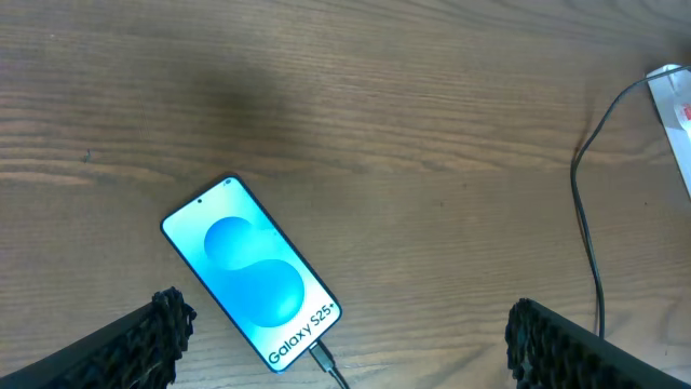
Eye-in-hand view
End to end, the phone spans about 6.1 inches.
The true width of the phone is 2.9 inches.
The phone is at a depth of 11.4 inches.
